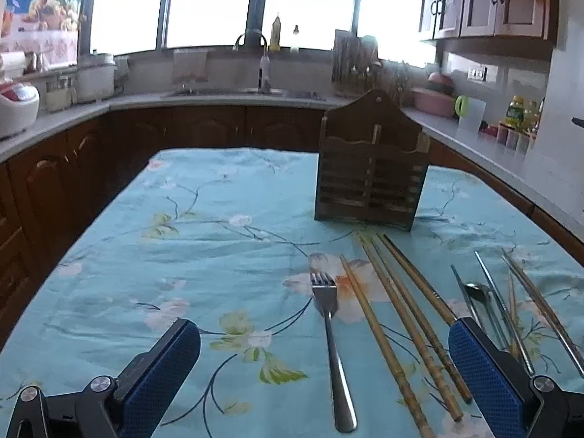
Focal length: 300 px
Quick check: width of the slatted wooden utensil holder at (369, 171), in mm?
About 145mm
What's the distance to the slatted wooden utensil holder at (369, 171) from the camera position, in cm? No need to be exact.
About 38cm
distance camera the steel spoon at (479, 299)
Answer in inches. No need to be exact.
About 12in
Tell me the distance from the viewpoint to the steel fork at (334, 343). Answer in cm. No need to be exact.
About 24cm
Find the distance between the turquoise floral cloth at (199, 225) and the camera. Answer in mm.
About 366mm
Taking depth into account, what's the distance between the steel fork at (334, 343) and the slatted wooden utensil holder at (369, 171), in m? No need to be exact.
About 0.23m
